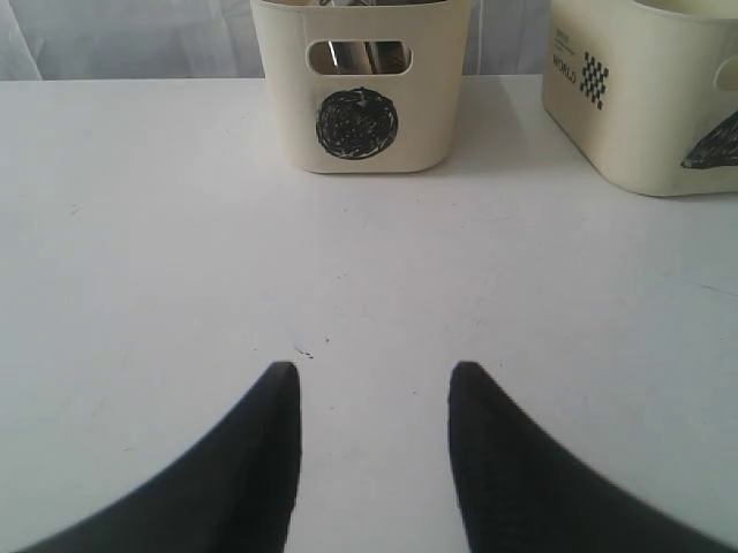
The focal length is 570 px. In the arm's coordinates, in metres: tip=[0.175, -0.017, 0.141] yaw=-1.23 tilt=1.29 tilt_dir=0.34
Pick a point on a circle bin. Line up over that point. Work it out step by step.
Circle bin: at (359, 86)
Where the gripper would land: below the image
Gap right in the image ≈ -0.007 m
Gap up in the image ≈ 0.351 m
Image right, in the arm's axes = (cos(yaw), sin(yaw)) = (cos(-1.23), sin(-1.23)) = (0.334, -0.942)
Image up, in the arm's axes = (-sin(yaw), cos(yaw)) = (0.942, 0.334)
Move = gap right × image right + gap up × image up = -0.007 × (0.334, -0.942) + 0.351 × (0.942, 0.334) = (0.328, 0.124) m
Goal = tip + move = (0.175, -0.017) + (0.328, 0.124) = (0.503, 0.107) m
Distance to move = √(0.328² + 0.124²) = 0.351 m
Already lined up (within 0.02 m)? 0.351 ≥ 0.02, so no
